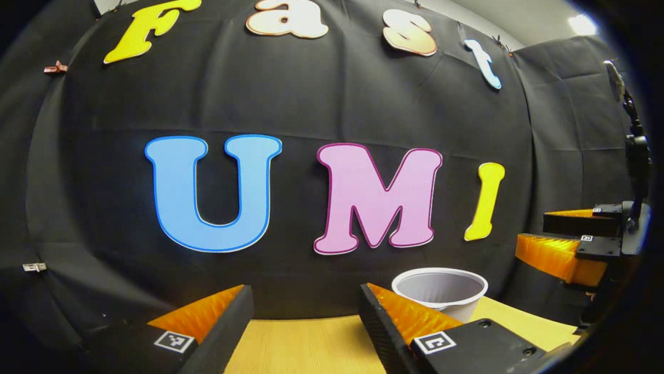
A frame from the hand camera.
Weighing the spot at pixel [236, 119] against the spot at pixel [380, 209] for camera distance, the nearer is the spot at pixel [236, 119].
The spot at pixel [197, 143] sits 17.2 in from the camera.
The spot at pixel [174, 122] appears at a camera distance of 16.5 in.
The distance from the spot at pixel [437, 111] to the spot at pixel [334, 18] is 17.1 in.
The real-world distance between the spot at pixel [338, 134] and the spot at pixel [174, 122] is approximately 15.4 in.
